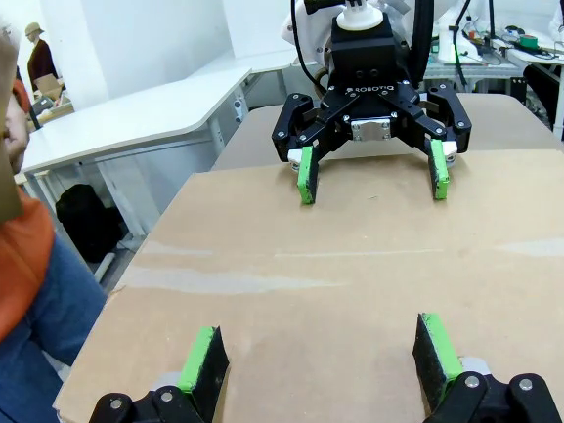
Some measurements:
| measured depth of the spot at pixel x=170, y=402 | 0.09 m |
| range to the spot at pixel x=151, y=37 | 1.74 m |
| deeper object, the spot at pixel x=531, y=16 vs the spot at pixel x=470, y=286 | the spot at pixel x=531, y=16 |
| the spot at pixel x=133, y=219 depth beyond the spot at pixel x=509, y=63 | 0.51 m |
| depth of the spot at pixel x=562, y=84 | 1.25 m |
